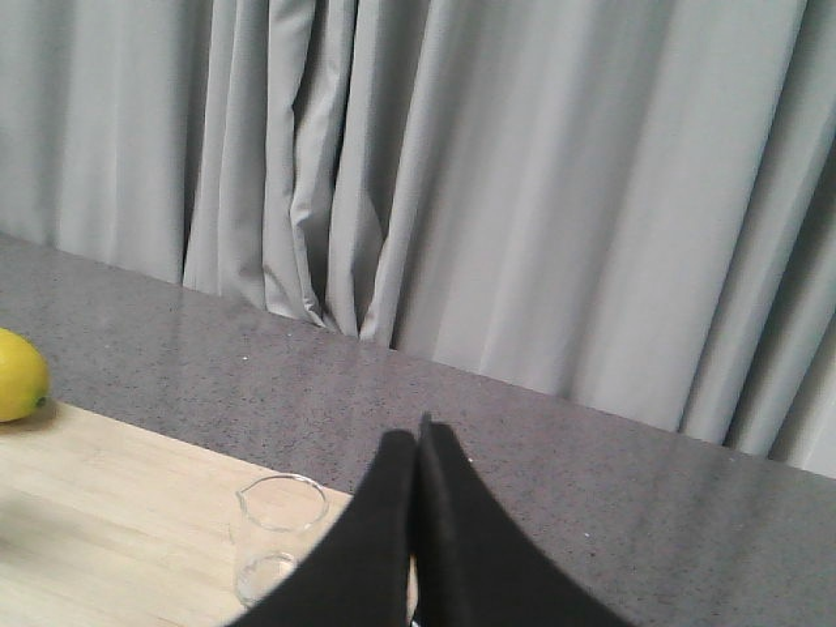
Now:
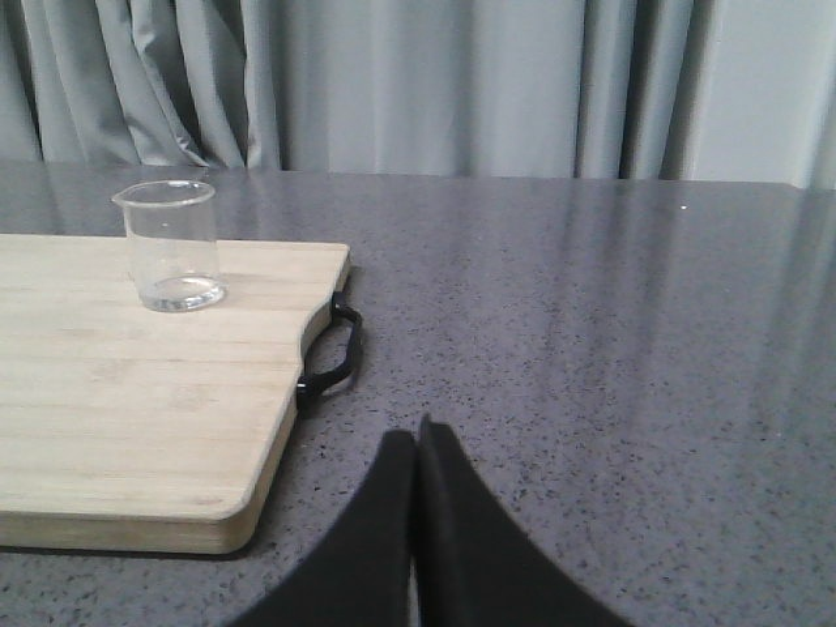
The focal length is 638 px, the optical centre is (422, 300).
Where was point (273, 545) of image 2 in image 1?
out of view
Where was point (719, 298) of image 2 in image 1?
out of view
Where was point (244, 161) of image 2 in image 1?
[358, 331]
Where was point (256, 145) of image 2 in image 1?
[373, 321]
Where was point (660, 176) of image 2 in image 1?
[770, 454]
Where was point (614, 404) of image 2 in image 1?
out of view
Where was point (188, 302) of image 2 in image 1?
hidden
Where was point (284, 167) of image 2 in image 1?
[392, 345]
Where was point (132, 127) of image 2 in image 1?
[267, 275]
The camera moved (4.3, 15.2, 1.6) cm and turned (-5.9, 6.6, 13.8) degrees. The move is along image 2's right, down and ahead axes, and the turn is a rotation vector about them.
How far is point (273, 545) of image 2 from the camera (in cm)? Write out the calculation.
In image 1: out of view, so can't triangulate
Estimated depth ≈ 21.7 cm
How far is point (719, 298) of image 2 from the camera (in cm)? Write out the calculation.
In image 1: out of view, so can't triangulate
Estimated depth ≈ 42.4 cm
